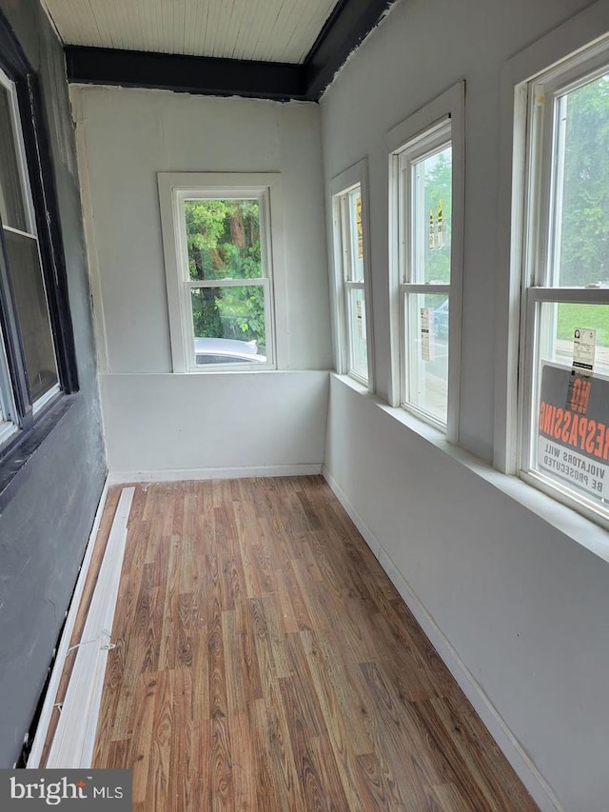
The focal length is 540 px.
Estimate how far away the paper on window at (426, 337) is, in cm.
253.9
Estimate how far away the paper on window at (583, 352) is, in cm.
151.5
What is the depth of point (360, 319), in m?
3.64
